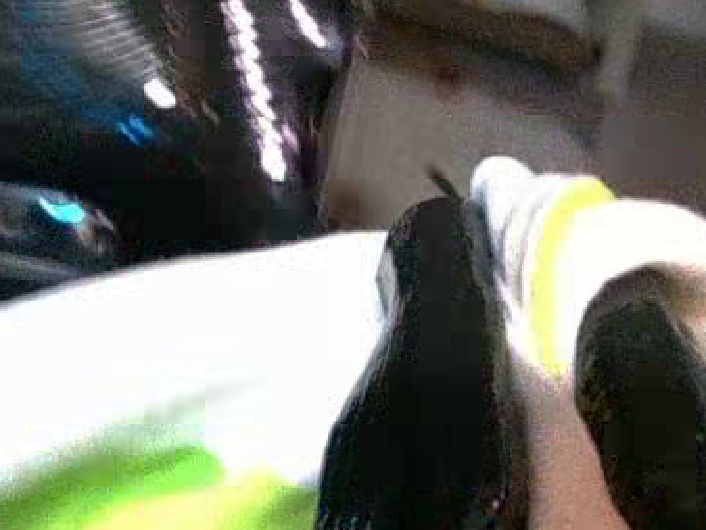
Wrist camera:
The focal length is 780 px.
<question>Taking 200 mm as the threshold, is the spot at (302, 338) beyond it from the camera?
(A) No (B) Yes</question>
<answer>(A)</answer>
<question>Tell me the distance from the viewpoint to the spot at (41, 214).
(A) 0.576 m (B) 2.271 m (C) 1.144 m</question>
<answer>(A)</answer>
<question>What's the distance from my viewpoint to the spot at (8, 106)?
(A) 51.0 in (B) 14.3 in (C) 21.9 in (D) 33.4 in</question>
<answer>(C)</answer>
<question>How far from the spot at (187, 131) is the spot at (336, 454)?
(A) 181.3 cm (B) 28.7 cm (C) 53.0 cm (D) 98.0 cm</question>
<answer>(C)</answer>
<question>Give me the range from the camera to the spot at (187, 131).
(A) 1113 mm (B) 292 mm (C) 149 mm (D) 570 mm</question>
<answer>(D)</answer>
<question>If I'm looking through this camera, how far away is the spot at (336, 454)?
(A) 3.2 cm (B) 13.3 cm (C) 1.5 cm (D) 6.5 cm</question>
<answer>(D)</answer>
